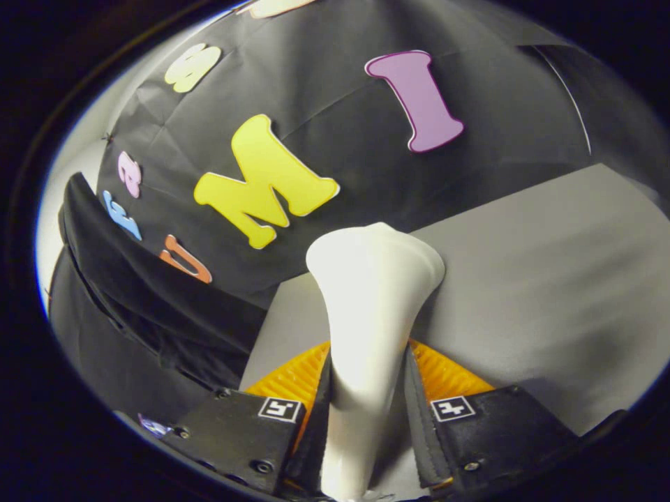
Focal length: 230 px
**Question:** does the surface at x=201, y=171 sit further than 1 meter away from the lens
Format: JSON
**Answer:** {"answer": false}

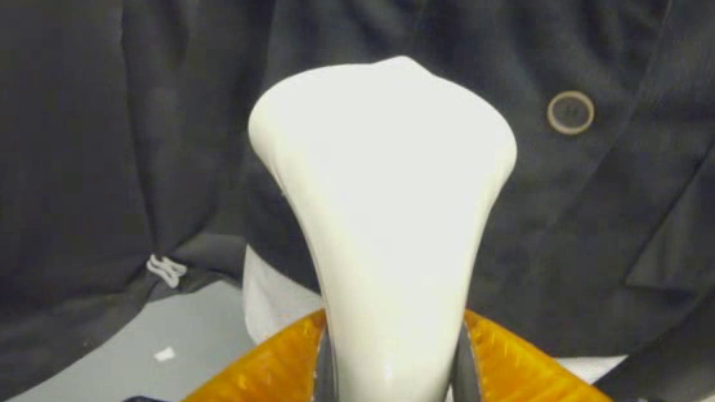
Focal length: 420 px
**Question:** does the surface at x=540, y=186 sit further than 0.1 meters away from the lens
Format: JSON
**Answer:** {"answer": true}

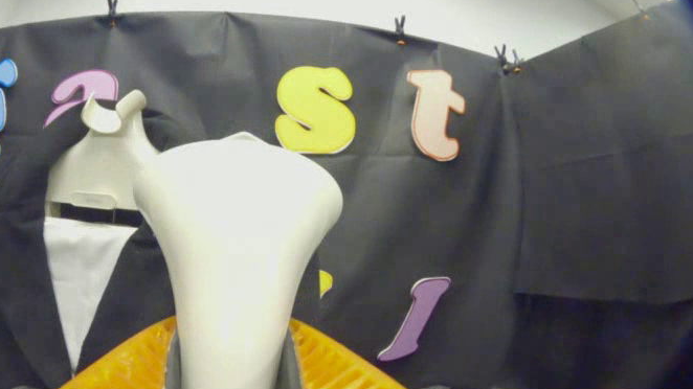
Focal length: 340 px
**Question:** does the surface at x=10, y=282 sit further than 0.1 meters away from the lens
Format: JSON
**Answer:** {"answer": true}

